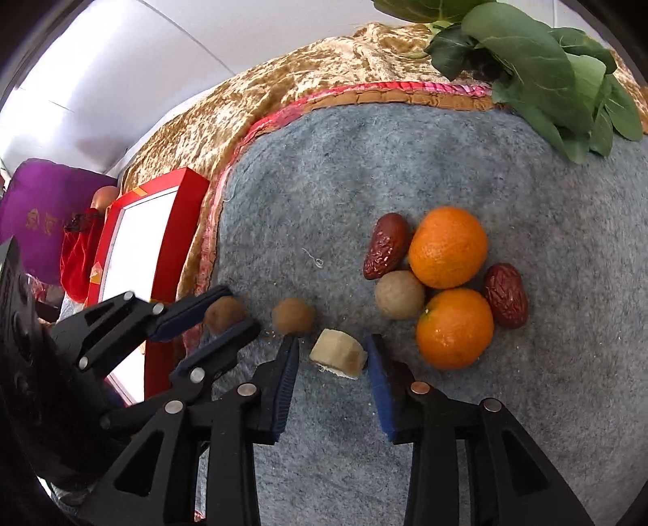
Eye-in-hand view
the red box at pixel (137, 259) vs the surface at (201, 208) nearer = the surface at (201, 208)
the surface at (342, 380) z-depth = 118 millimeters
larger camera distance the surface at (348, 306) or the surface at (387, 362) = the surface at (348, 306)
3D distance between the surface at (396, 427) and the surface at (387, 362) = 33 millimeters
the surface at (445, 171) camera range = 105 millimeters
